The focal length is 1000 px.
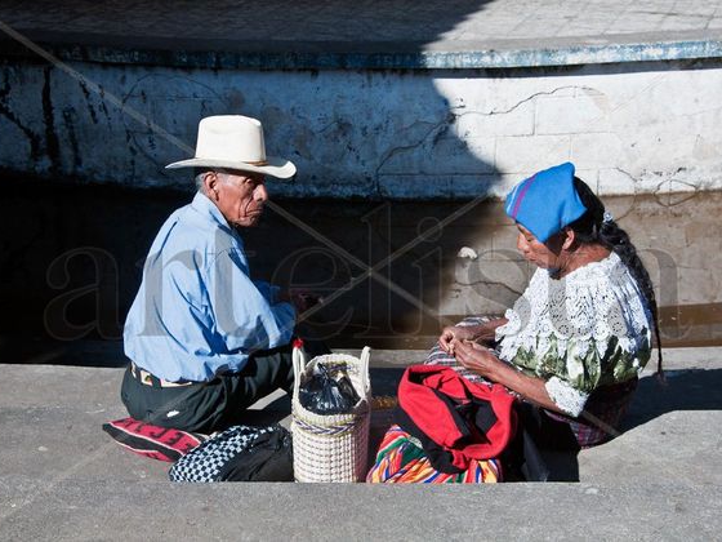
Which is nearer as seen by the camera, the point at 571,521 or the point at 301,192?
the point at 571,521

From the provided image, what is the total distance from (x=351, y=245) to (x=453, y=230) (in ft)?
2.50

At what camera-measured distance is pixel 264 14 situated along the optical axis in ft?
30.3

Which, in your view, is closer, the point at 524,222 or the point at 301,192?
the point at 524,222

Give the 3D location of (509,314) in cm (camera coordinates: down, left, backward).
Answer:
(17, -58, -388)

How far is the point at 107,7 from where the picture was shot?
31.1ft

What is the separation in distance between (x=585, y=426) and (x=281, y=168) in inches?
60.2

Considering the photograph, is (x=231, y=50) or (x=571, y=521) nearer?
(x=571, y=521)

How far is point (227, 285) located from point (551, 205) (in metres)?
1.20

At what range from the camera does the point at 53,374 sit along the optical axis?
4.47 m

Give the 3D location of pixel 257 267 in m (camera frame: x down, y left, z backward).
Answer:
(-0.02, 0.71, -6.81)

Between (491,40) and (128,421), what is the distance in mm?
5107

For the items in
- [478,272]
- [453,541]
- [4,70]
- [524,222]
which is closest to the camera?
[453,541]

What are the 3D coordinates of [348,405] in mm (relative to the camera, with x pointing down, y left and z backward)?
(454, 41, -3354)

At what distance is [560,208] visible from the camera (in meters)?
3.24

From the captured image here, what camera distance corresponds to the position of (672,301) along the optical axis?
246 inches

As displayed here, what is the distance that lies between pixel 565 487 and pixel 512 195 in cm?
100

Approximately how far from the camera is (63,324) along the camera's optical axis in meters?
6.15

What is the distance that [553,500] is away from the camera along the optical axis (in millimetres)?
2898

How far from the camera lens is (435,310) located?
6.26 meters

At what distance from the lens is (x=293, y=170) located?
403 centimetres

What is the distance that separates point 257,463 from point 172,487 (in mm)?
457

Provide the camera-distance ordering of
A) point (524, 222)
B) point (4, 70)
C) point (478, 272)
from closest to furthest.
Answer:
point (524, 222) < point (478, 272) < point (4, 70)
